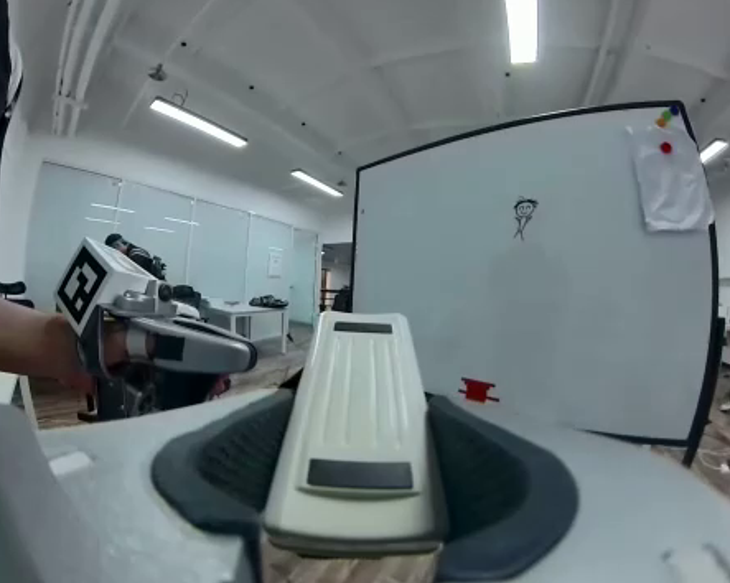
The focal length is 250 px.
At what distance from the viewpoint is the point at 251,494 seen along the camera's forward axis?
0.216 feet

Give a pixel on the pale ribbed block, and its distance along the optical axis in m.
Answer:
(358, 422), 0.087 m

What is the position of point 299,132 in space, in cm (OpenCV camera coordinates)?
(-122.3, -292.4, 400.0)

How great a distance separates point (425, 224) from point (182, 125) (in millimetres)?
4737

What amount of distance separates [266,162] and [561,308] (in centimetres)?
565.1

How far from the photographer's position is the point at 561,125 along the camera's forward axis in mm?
578

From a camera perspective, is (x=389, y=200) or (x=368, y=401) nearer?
(x=368, y=401)

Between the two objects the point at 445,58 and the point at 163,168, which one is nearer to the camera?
the point at 445,58

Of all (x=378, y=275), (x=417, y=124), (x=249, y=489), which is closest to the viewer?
(x=249, y=489)

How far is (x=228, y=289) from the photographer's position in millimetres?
4454

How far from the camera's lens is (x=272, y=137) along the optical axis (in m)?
3.944

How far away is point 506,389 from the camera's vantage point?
0.704 m

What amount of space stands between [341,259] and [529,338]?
5.860 meters

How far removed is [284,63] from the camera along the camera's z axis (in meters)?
2.400

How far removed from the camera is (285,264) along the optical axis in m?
5.673

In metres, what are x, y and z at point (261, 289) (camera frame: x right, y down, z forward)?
(-2.223, -0.035, 5.119)

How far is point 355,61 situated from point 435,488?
3.870 m

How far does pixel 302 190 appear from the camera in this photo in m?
5.769
